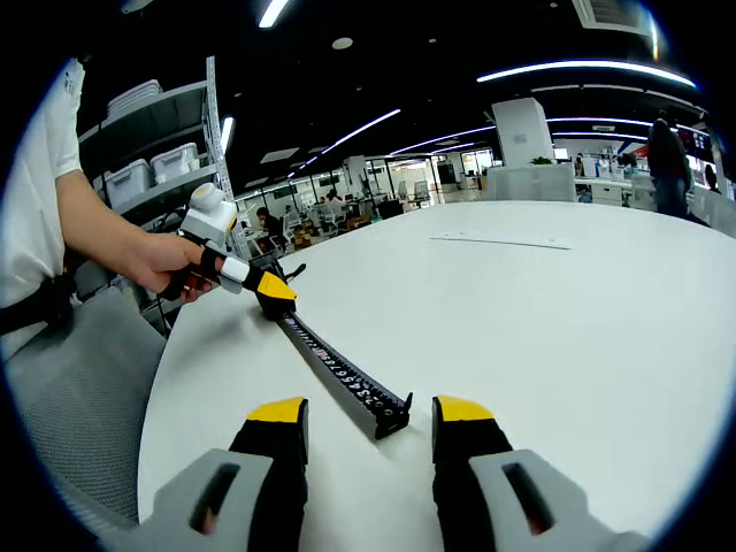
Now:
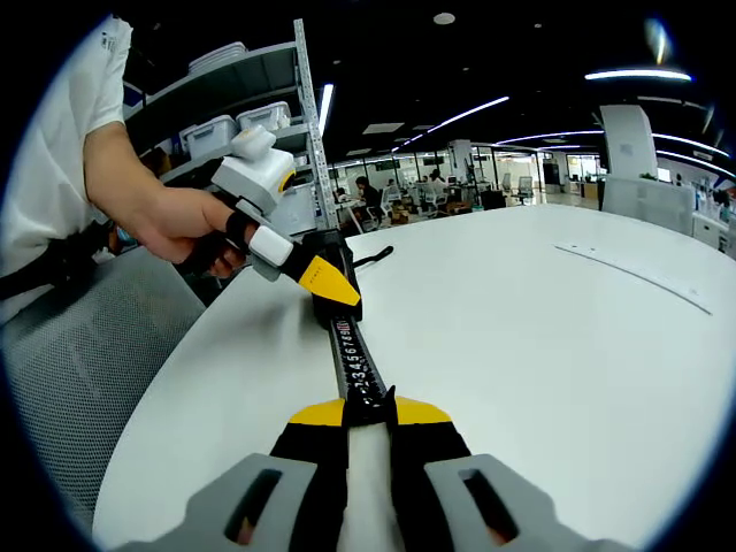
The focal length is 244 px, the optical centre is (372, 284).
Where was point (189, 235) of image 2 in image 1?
[170, 268]
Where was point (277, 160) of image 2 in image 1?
[227, 209]
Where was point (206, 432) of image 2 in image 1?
[221, 394]
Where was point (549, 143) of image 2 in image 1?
[442, 145]
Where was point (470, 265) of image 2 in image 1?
[365, 263]
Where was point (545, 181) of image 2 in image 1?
[441, 181]
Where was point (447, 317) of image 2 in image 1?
[352, 295]
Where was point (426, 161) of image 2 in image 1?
[322, 182]
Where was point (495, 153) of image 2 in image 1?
[389, 164]
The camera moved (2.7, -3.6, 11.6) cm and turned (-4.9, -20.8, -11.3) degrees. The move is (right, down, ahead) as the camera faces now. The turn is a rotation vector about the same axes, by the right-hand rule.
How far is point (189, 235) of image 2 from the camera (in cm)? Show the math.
Same point in image 1: (170, 268)
Lens distortion: too large to triangulate
Depth by eye ≈ 17.6 cm
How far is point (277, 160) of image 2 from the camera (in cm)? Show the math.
Same point in image 1: (227, 209)
Lens distortion: too large to triangulate
Depth by eye ≈ 20.2 cm
